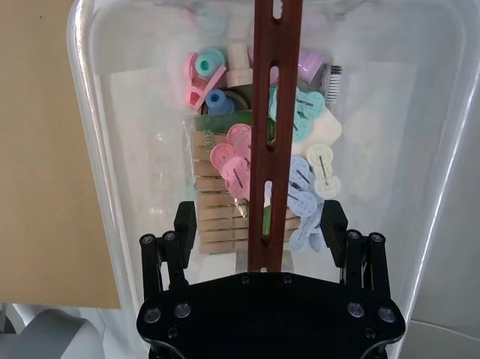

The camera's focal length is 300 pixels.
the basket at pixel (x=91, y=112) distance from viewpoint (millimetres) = 156
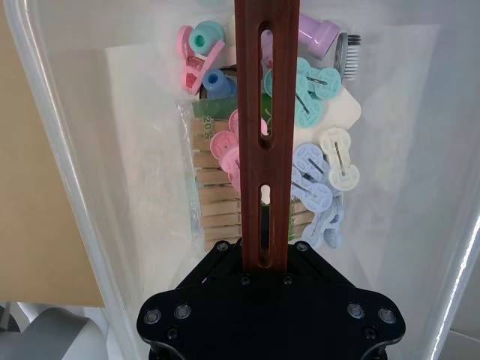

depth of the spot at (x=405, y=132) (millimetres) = 265
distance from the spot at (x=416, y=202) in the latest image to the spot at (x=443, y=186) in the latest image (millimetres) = 29
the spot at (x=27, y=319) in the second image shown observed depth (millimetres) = 520
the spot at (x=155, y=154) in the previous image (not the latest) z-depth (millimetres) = 306
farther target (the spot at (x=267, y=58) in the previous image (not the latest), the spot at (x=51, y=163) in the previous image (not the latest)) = spot at (x=51, y=163) in the previous image (not the latest)
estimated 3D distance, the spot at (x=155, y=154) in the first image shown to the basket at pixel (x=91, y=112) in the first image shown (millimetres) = 150
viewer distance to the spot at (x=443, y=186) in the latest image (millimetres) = 282
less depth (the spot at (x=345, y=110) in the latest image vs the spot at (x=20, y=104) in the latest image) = spot at (x=345, y=110) in the latest image
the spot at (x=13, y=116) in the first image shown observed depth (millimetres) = 353
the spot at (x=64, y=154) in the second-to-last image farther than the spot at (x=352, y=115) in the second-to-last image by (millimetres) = 76
